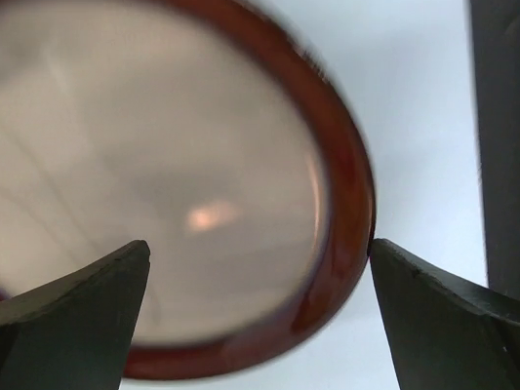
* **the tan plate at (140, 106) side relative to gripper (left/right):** Left.
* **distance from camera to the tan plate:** 13.0 cm.
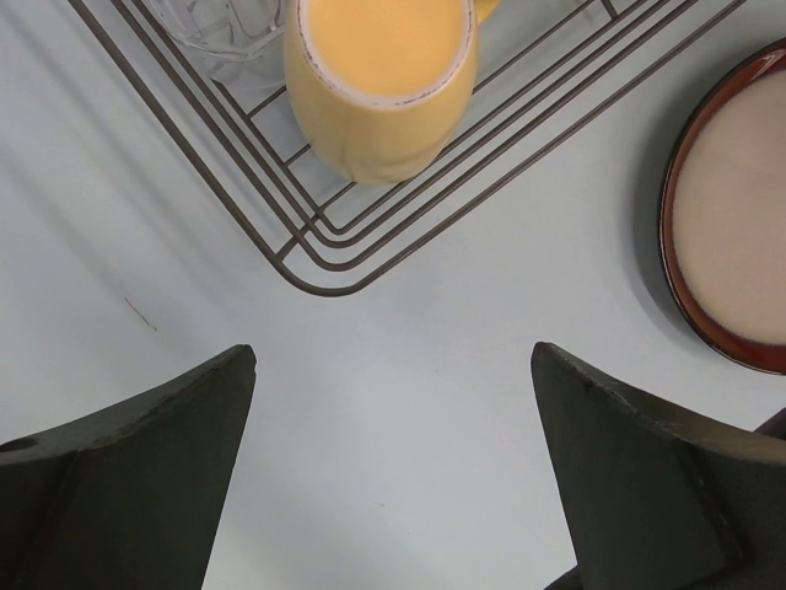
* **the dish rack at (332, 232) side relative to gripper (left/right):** Left.
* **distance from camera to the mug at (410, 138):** 16.2 cm.
